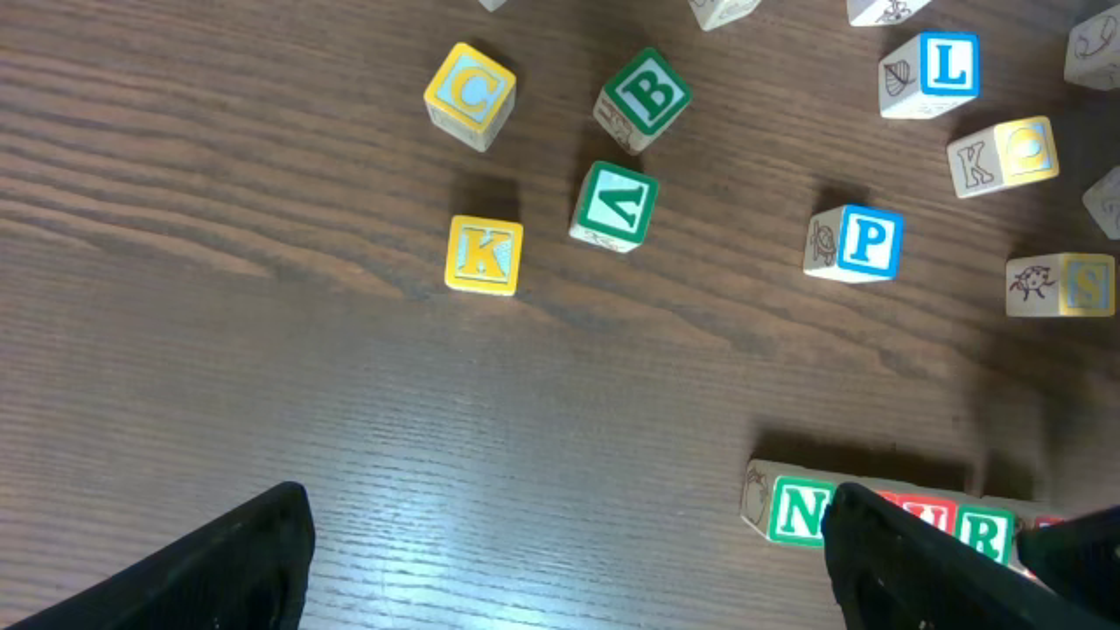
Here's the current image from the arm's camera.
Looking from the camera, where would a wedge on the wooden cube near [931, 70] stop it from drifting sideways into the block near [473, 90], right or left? left
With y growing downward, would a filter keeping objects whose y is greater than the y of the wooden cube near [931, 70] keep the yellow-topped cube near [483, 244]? yes
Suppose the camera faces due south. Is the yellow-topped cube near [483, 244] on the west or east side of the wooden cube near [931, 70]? east
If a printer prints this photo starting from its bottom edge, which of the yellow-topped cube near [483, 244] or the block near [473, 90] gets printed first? the yellow-topped cube
